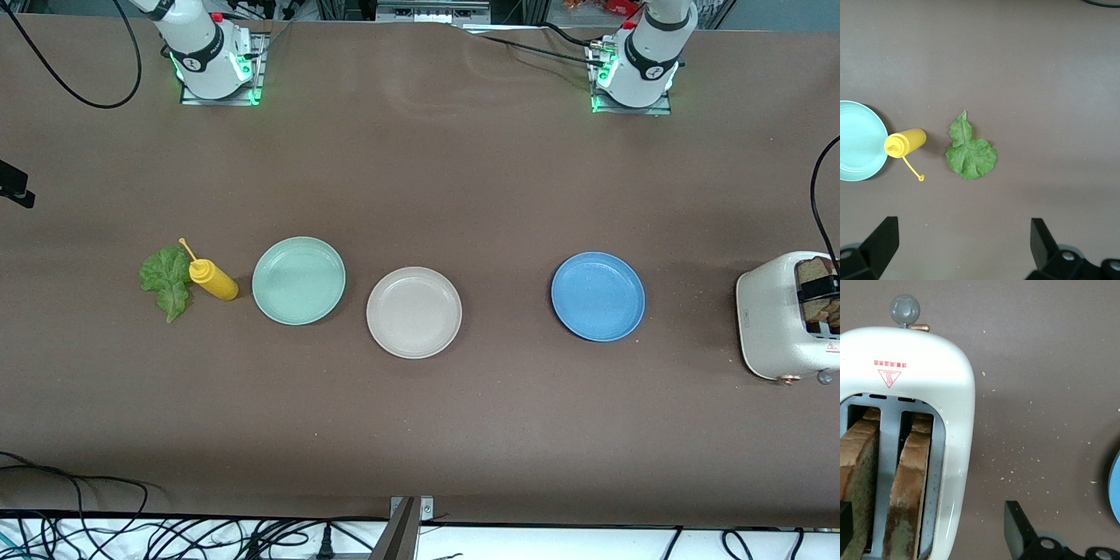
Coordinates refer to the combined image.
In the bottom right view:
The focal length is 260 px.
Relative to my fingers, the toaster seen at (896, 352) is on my left.
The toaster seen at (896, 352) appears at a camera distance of 18.6 cm.
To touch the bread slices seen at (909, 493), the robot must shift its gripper 1.0 cm to the left, 1.6 cm up and 1.8 cm back.
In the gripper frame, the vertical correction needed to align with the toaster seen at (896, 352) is 10.1 cm up.
